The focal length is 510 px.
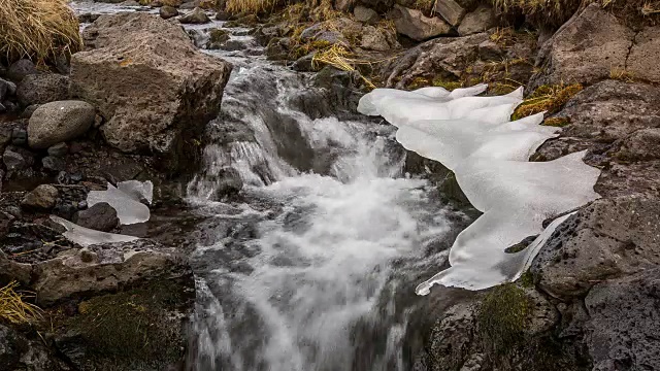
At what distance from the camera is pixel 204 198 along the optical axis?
5684 mm

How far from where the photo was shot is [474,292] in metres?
3.52

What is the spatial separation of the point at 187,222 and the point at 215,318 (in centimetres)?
149

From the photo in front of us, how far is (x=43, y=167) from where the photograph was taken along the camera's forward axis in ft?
17.2

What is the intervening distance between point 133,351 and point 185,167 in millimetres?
2770

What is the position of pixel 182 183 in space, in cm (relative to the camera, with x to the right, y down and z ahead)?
(-167, -2, 572)

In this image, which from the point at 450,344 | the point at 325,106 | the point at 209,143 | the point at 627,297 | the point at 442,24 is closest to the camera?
the point at 627,297

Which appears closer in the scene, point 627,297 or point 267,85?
point 627,297

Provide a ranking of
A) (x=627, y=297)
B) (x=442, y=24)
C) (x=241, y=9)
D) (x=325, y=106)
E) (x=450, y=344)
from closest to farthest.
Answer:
(x=627, y=297) → (x=450, y=344) → (x=325, y=106) → (x=442, y=24) → (x=241, y=9)

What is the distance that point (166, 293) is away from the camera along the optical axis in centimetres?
374

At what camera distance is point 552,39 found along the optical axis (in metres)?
6.37

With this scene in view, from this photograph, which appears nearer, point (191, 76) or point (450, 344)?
point (450, 344)

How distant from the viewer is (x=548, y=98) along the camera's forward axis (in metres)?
5.88

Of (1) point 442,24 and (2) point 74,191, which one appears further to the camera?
(1) point 442,24

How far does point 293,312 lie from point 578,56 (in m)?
4.59

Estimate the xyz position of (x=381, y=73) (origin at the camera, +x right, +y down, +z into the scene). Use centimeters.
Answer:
(86, -189, 858)

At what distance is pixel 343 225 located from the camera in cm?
514

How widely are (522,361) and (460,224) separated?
2133mm

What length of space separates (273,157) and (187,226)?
1.81 m

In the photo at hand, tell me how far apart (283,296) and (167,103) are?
2776mm

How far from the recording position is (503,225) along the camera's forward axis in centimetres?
391

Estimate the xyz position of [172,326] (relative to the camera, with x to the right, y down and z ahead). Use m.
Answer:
(-1.12, 1.00, 3.61)

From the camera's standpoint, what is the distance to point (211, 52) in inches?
402
